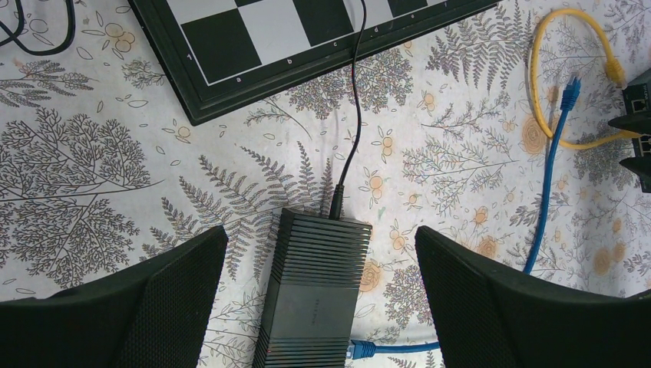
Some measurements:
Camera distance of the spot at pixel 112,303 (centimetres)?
Approx. 6.8 centimetres
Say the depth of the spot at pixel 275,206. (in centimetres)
Approx. 25.1 centimetres
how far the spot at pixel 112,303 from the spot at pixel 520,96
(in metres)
Approx. 0.400 metres
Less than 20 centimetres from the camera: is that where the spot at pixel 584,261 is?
No
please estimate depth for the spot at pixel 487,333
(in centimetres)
Approx. 8.5 centimetres
